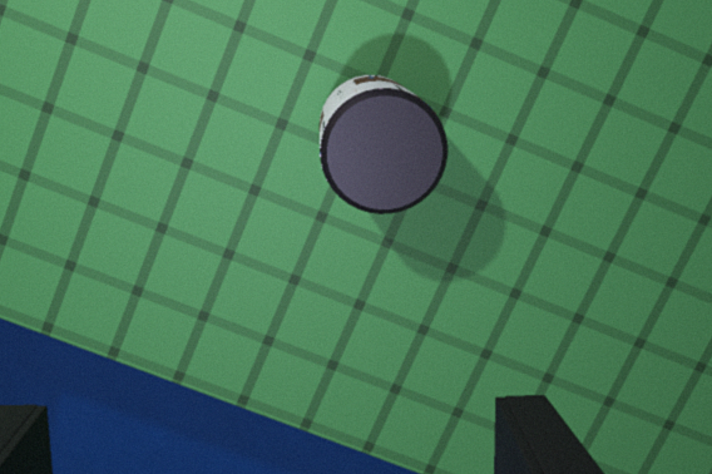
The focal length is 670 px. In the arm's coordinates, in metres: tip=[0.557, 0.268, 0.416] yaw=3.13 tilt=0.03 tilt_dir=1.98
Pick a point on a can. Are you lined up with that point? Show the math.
Can: at (380, 146)
Spot straight below the gripper: (307, 122)
Gap right in the picture ≈ 0.044 m
Gap up in the picture ≈ 0.002 m
Picture right, in the arm's axes = (cos(yaw), sin(yaw)) = (cos(3.13), sin(3.13)) = (-1.000, 0.012)
Picture up, in the arm's axes = (-sin(yaw), cos(yaw)) = (-0.012, -1.000)
Move = gap right * picture right + gap up * picture up = 0.044 * (-1.000, 0.012) + 0.002 * (-0.012, -1.000) = (-0.044, -0.001) m
Target = tip + move = (0.557, 0.268) + (-0.044, -0.001) = (0.513, 0.267) m
Distance to move = sqrt((-0.044)^2 + (-0.001)^2) = 0.044 m
Lined up (within 0.02 m)? 0.044 >= 0.02, so no
